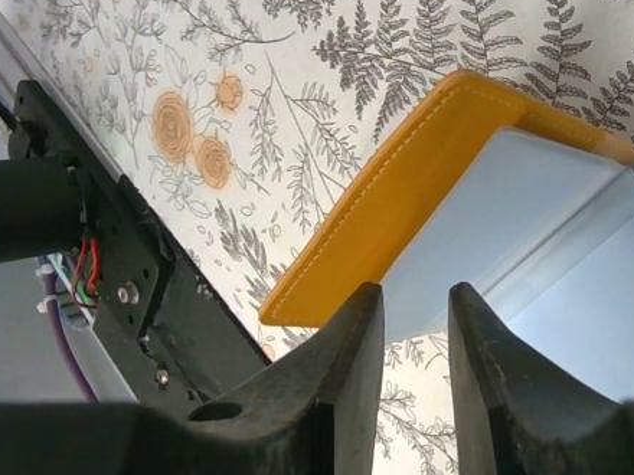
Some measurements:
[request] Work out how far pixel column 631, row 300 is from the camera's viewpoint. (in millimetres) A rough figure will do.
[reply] 189 mm
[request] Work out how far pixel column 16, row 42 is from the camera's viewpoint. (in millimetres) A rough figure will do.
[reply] 487 mm
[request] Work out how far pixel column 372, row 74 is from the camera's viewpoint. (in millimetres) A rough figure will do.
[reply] 252 mm
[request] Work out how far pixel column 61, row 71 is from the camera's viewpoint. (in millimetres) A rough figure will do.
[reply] 444 mm
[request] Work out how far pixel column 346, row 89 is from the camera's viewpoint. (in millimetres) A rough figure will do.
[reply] 264 mm
